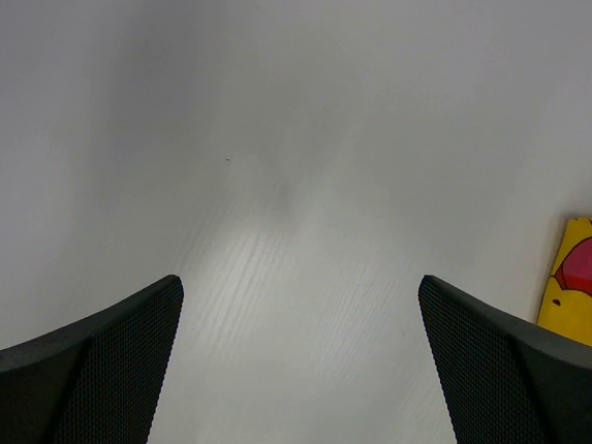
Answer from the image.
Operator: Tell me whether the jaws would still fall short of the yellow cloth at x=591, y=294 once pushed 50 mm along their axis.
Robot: yes
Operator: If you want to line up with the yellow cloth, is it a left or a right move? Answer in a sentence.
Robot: The side of the gripper that the yellow cloth is on is the right.
